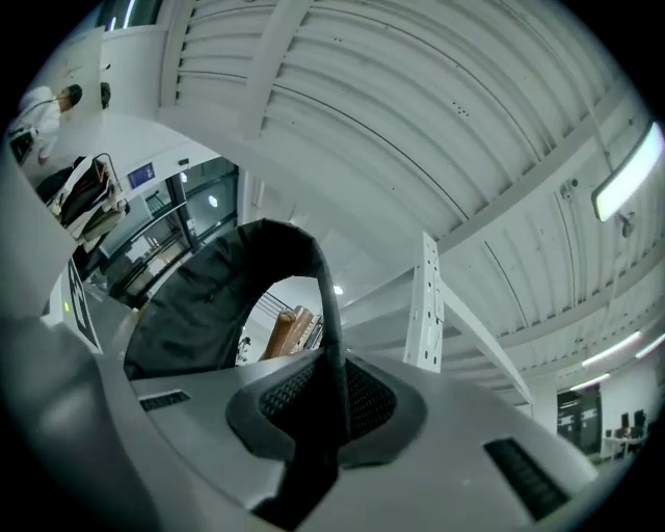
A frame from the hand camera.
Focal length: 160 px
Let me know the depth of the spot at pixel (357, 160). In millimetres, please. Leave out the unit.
998
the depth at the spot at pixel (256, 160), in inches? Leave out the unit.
44.0
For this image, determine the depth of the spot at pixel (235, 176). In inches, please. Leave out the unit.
132.1
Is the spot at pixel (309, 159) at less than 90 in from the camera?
Yes
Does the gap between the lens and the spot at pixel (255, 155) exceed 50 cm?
Yes
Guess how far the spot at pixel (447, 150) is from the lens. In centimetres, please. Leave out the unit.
71.7
